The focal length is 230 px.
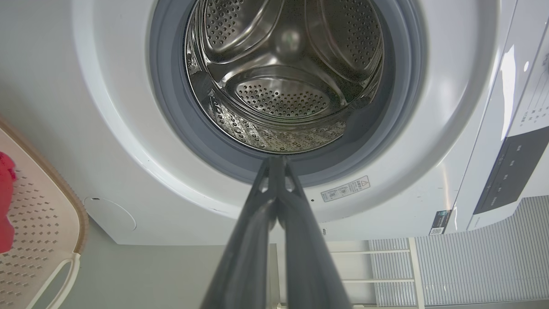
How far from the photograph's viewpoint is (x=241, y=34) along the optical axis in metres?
0.611

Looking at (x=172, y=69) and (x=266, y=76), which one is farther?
(x=266, y=76)

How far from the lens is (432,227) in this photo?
1.267ft

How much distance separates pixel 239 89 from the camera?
27.96 inches

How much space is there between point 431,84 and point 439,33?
57 mm

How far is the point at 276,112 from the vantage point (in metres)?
0.748

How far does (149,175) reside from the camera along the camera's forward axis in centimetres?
38.1

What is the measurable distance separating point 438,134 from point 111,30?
445 mm

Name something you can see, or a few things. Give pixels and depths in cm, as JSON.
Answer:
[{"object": "dark control panel", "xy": [514, 174], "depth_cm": 32.2}]

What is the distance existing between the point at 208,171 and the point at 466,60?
39.2 cm

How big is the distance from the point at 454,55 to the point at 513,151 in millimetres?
180

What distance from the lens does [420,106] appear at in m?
0.284

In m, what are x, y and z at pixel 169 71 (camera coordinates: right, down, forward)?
(-0.139, -0.111, 0.298)

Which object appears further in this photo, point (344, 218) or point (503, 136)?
point (344, 218)

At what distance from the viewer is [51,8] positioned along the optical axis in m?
0.243

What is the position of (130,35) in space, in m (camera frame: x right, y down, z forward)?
(-0.179, -0.147, 0.274)

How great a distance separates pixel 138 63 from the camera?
11.54 inches

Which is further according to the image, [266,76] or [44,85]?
[266,76]
